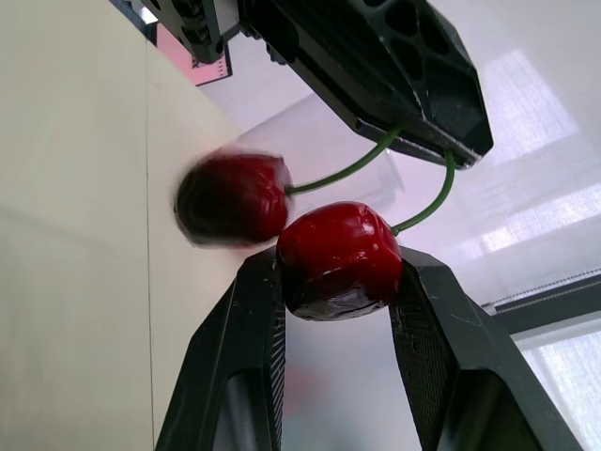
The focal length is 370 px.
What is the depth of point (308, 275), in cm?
7.7
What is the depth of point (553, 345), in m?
0.566
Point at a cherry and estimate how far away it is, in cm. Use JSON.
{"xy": [339, 256], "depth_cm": 7.4}
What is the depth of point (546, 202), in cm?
63.6
